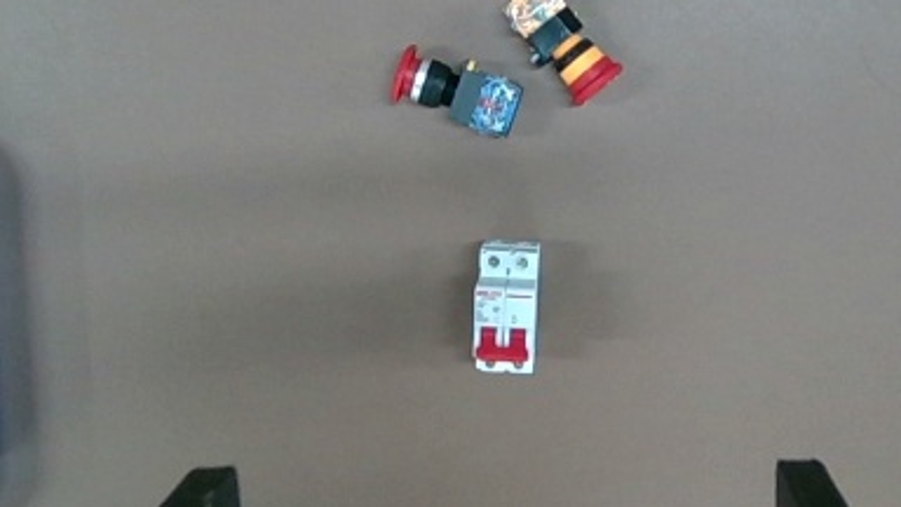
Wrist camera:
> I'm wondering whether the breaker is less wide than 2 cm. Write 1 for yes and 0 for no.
0
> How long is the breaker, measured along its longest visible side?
roughly 7.7 cm
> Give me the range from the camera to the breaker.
roughly 53.4 cm
